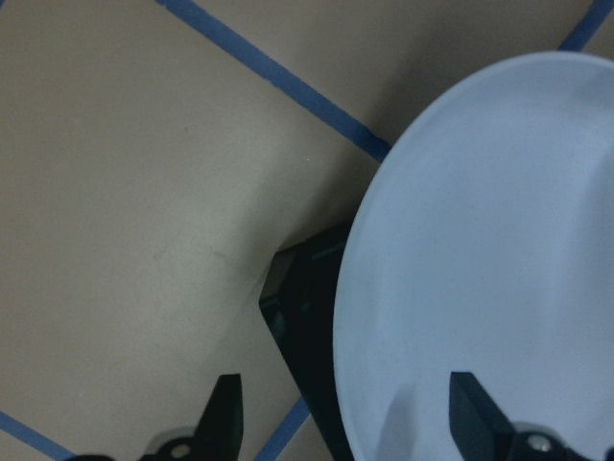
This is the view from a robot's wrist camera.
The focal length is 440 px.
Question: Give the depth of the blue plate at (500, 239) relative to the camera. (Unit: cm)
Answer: Maybe 20 centimeters.

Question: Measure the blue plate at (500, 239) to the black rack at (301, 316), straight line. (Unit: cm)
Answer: The distance is about 9 centimeters.

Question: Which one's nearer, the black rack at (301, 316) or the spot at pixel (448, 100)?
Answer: The spot at pixel (448, 100) is closer.

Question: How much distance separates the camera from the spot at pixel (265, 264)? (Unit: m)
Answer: The depth is 0.23 meters.

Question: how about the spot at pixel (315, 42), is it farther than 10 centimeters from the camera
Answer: yes

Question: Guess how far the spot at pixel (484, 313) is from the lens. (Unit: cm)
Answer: 20 centimeters from the camera.

